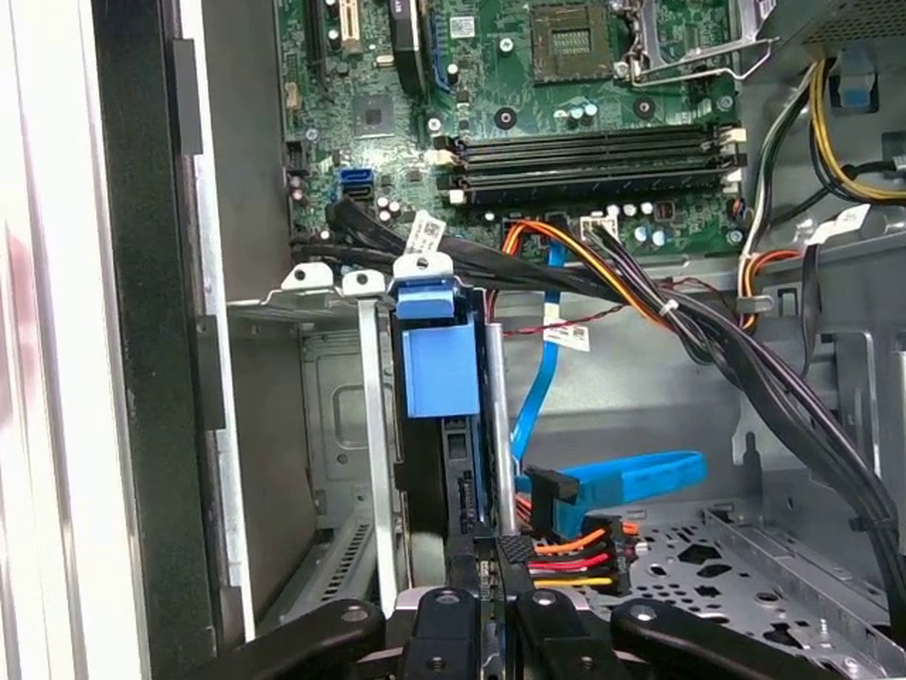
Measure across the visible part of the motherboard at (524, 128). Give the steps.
True size ~ 23.8 cm
Edges: (285, 128), (738, 128)
Size in the image = 738 - 285 = 453 px
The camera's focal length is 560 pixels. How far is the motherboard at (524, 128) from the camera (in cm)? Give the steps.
Distance = focal length * true size / size in the image = 560 * 23.8 / 453 = 29.4 cm
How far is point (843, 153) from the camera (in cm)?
30.9
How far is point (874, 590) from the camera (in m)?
0.221
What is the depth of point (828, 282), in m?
0.235
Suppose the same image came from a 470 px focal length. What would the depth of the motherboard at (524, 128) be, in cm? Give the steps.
Distance = focal length * true size / size in the image = 470 * 23.8 / 453 = 24.7 cm
